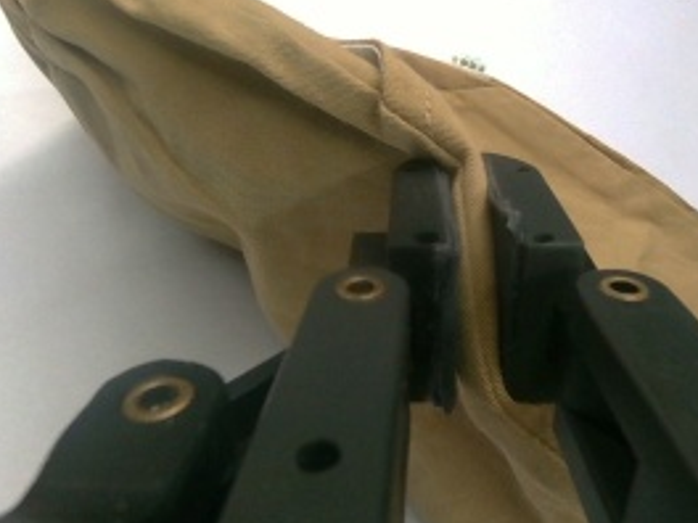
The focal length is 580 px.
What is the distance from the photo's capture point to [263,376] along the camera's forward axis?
79mm

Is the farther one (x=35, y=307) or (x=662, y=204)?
(x=662, y=204)

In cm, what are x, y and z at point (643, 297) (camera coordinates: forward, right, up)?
(7.4, 4.0, -0.5)

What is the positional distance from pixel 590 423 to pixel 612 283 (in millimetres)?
20

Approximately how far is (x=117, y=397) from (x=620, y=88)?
36.0 cm

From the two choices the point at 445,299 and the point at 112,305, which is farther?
the point at 112,305

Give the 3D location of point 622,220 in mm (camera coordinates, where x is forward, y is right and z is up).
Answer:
(265, 133, 20)

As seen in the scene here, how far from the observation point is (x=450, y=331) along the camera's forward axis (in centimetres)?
9.3

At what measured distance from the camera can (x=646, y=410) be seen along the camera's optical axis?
57 millimetres

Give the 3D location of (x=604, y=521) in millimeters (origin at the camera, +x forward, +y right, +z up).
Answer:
(70, 33, -33)

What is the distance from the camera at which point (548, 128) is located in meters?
0.273

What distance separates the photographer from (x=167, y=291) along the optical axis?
20.6 cm

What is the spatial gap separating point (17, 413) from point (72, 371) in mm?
18

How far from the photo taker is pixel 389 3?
33.3cm

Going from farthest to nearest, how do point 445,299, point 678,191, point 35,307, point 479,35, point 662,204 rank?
point 479,35, point 678,191, point 662,204, point 35,307, point 445,299

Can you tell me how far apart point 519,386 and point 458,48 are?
27.5cm

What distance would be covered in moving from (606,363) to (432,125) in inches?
2.35

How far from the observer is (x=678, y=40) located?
390 millimetres

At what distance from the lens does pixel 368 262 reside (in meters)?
0.097

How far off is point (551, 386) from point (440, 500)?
0.101 metres

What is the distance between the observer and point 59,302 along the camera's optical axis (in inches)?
7.75

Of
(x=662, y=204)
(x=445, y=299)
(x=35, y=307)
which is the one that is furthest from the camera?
(x=662, y=204)

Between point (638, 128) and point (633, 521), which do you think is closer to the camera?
point (633, 521)
